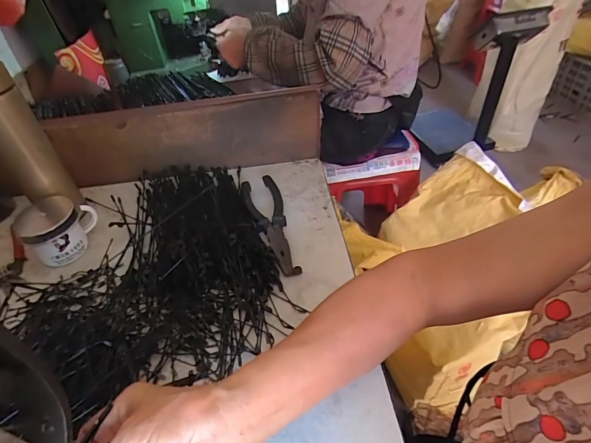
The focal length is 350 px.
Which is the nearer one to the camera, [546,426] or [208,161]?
[546,426]

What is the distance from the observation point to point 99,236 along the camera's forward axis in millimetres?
481

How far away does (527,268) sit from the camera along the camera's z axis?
0.792 feet

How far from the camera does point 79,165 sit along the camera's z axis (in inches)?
21.29

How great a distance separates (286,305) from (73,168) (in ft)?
1.368

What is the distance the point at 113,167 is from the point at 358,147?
24.62 inches

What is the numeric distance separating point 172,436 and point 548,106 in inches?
97.73

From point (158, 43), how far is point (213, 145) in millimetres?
492

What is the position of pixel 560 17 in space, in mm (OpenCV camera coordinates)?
(1080, -835, 1535)

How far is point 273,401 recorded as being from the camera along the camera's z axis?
24.2cm

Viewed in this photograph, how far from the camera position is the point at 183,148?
1.823ft

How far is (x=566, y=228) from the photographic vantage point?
229mm

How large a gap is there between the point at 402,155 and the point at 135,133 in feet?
2.414

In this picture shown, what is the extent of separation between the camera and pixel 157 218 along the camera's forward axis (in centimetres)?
48.0

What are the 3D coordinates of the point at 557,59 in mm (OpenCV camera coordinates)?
(1166, -727, 1679)

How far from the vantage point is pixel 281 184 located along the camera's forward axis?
544 millimetres

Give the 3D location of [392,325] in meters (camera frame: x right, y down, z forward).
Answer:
(0.079, 0.086, 0.297)

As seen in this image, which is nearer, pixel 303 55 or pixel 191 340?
pixel 191 340

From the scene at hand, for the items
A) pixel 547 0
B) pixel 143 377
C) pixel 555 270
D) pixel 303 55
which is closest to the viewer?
pixel 555 270

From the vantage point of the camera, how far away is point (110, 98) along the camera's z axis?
2.493 ft

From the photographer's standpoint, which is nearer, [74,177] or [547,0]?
[74,177]

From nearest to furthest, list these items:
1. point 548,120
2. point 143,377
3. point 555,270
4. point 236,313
point 555,270
point 143,377
point 236,313
point 548,120

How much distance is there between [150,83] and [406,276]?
2.460ft
